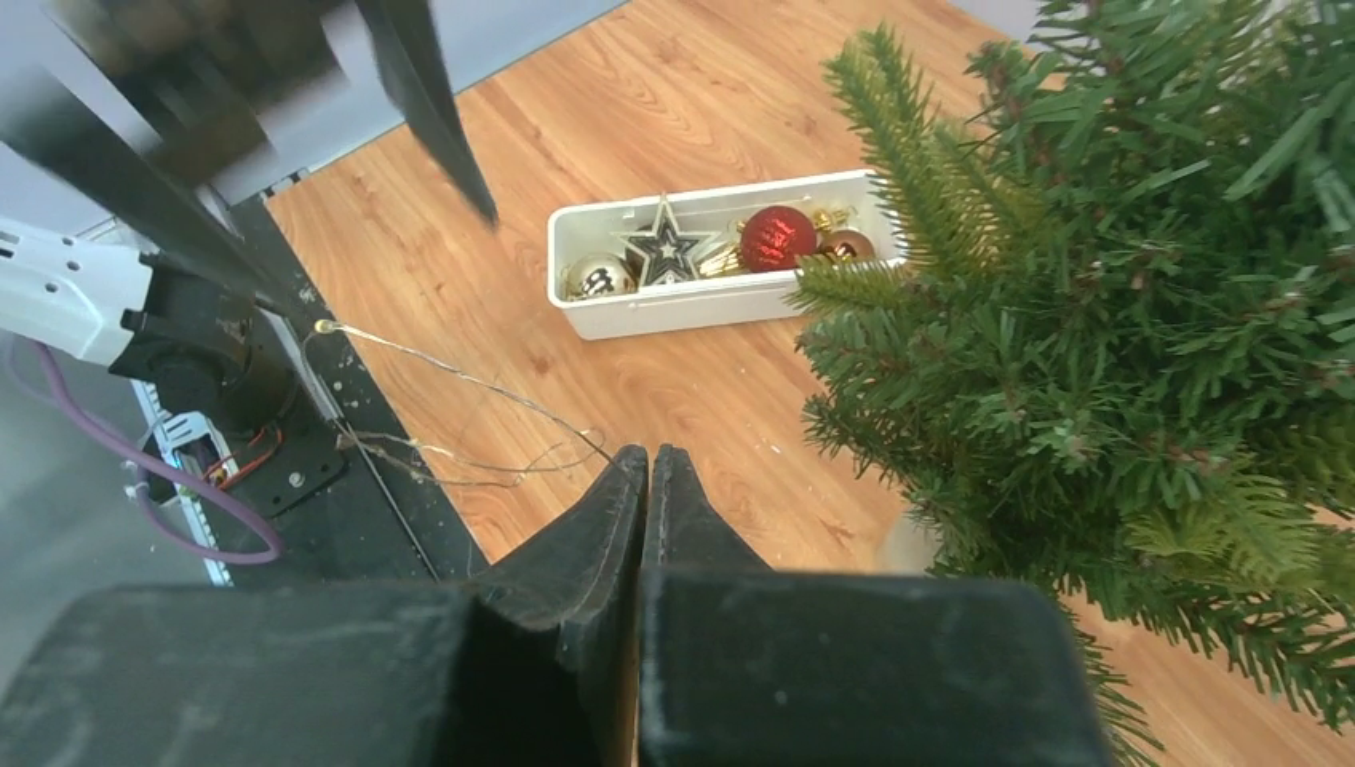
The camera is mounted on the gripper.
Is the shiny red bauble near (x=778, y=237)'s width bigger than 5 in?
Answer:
no
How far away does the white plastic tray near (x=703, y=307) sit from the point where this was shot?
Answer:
20.9 in
